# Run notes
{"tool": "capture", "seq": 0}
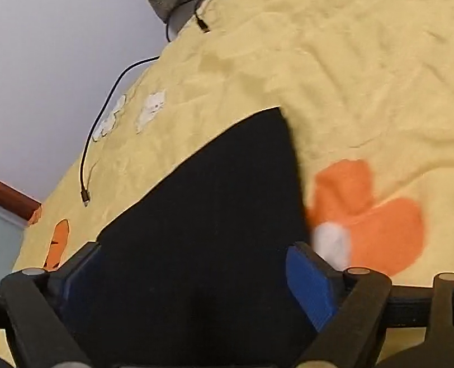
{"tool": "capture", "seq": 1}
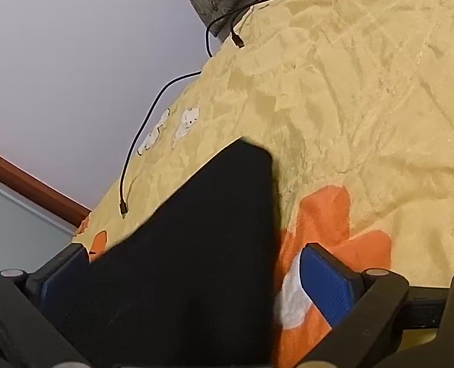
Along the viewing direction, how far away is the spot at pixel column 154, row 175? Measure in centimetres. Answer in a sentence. That's 55.5 cm.
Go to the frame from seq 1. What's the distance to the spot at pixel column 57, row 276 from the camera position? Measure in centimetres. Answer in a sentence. The spot at pixel column 57, row 276 sits about 10.4 cm away.
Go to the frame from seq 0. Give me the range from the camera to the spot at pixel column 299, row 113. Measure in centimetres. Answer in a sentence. The depth is 26.2 cm.
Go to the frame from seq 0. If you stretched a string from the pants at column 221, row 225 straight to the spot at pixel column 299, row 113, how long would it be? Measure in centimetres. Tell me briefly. Just about 8.8 cm.
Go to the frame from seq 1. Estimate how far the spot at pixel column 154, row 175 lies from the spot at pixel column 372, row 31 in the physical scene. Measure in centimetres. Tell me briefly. 38.1 cm or so.
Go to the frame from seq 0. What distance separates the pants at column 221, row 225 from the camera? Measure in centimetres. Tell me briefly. 23.5 cm from the camera.
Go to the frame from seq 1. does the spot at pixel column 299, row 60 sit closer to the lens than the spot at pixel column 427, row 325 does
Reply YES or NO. NO
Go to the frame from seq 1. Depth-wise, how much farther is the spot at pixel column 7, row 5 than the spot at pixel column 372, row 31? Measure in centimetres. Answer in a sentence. It's 73.4 cm farther away.
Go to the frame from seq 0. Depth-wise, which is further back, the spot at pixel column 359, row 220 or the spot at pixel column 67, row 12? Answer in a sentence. I think the spot at pixel column 67, row 12.
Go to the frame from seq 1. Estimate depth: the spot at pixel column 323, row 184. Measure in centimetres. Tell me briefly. About 20.5 cm from the camera.
